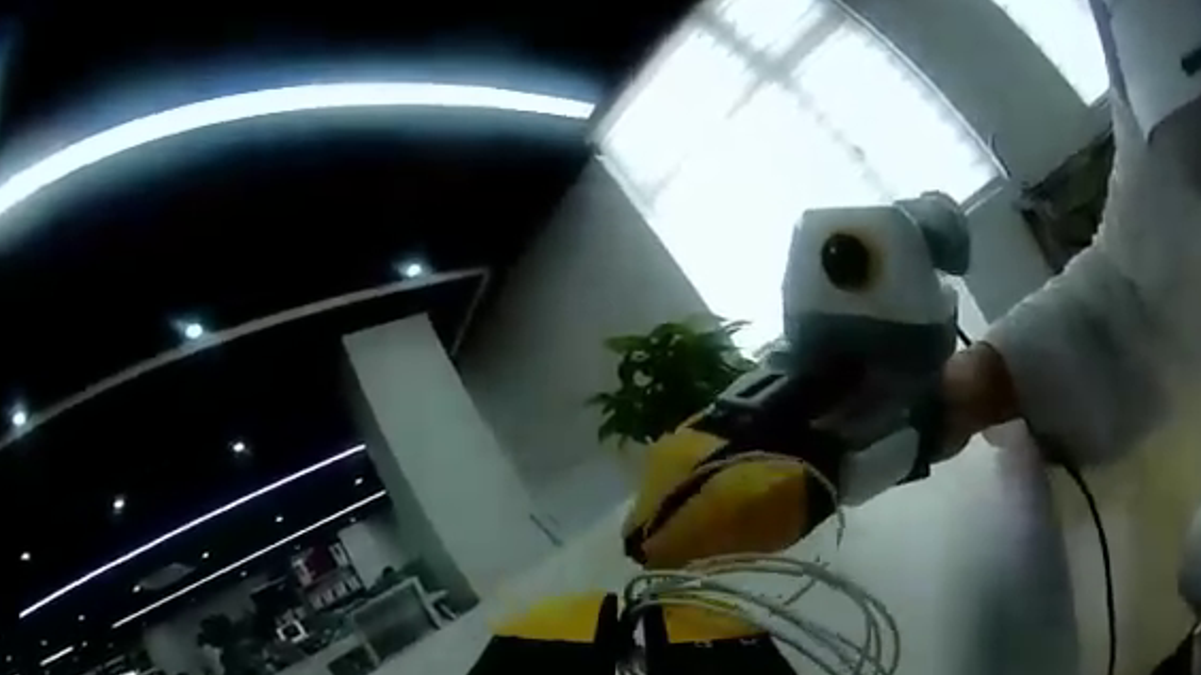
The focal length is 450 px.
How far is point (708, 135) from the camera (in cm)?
203.1
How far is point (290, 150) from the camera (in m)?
1.48
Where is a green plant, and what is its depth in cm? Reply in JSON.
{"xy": [676, 367], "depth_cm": 88.2}
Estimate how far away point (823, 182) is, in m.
1.78
